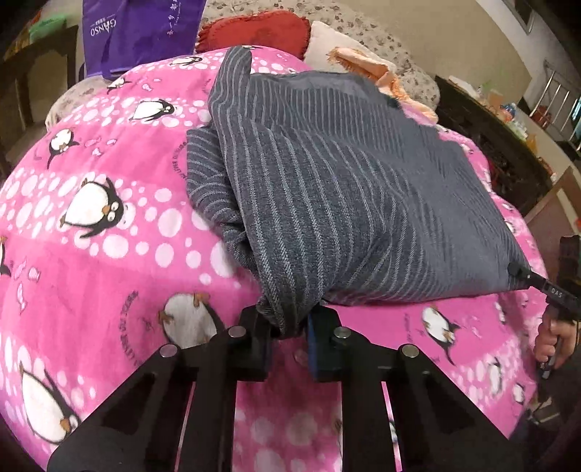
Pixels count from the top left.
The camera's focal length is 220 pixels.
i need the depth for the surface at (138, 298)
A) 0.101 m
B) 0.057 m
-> A)
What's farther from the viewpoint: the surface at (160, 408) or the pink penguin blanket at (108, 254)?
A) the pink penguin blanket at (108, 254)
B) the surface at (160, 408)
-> A)
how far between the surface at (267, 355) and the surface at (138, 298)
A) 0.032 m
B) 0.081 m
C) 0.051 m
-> B)
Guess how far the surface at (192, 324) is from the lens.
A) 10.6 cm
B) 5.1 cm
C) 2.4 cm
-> A)
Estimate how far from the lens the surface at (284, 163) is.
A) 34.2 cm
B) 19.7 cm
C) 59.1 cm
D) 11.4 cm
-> D)
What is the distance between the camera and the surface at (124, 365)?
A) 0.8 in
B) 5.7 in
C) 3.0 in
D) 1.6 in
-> C)
